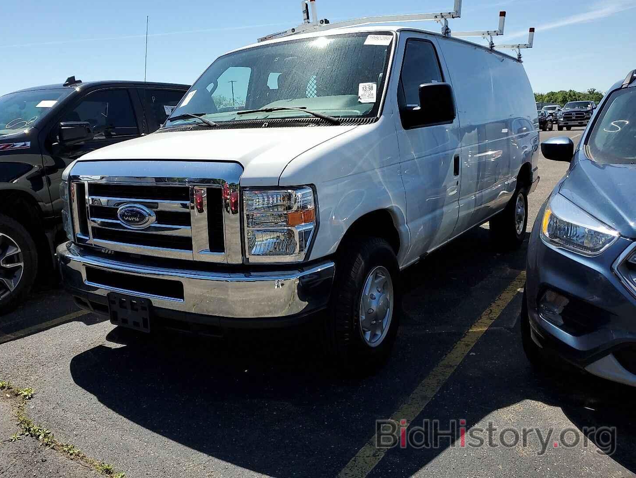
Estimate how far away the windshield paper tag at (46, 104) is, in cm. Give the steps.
Opposite edges: (35, 107), (57, 101)
Physical size ≈ 22.1 cm
Size in pixels = √((57 − 35)² + (107 − 101)²) = 23 px
Focal length ≈ 550 px
Depth = focal length × physical size ÷ size in pixels = 550 × 22.1 ÷ 23 = 528.5 cm
